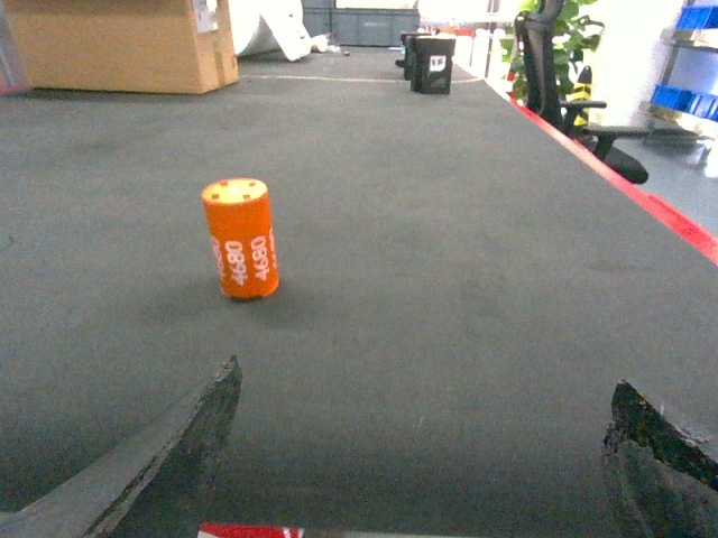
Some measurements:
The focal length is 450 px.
[request] Estimate the distance that separates the orange cap located at (241, 238) and the office chair located at (542, 67).
[reply] Straight line: 1.820 m.
[request] How wide is the orange cap located at (241, 238) where the fingers would close on it?
[reply] My estimate is 0.044 m.
[request] The orange cap located at (241, 238): how long?
[reply] It measures roughly 0.088 m.
